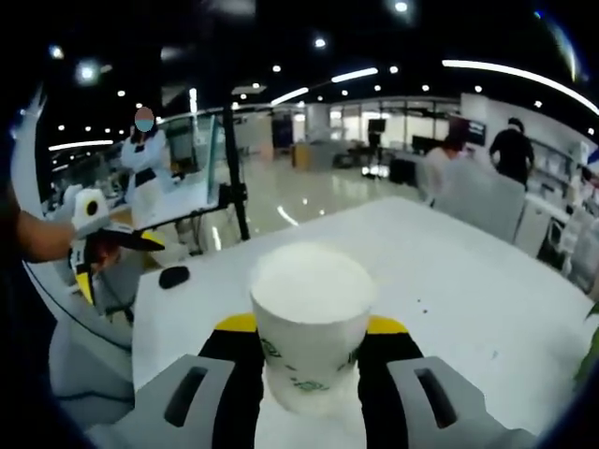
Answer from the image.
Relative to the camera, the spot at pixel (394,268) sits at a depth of 0.5m.
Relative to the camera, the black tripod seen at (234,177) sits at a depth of 0.6m.
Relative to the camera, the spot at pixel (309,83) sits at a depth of 4.5m.
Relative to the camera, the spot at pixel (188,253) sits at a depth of 1.7m.
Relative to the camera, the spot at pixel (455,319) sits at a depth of 0.3m.
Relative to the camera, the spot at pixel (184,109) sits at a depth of 4.4m.
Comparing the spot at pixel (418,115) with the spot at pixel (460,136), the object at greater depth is the spot at pixel (418,115).
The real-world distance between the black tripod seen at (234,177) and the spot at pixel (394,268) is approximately 0.6m.
